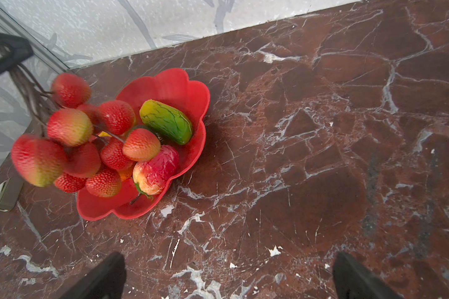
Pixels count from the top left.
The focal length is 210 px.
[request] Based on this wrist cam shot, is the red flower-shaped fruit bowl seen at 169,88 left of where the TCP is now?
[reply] Yes.
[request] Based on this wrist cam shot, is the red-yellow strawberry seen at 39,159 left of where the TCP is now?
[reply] Yes.
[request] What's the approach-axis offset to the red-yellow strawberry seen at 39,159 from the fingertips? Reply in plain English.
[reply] Only counting the approach direction, the red-yellow strawberry seen at 39,159 is forward of the fingertip plane by 10.5 cm.
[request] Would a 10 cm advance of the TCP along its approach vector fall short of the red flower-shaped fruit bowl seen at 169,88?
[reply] Yes.
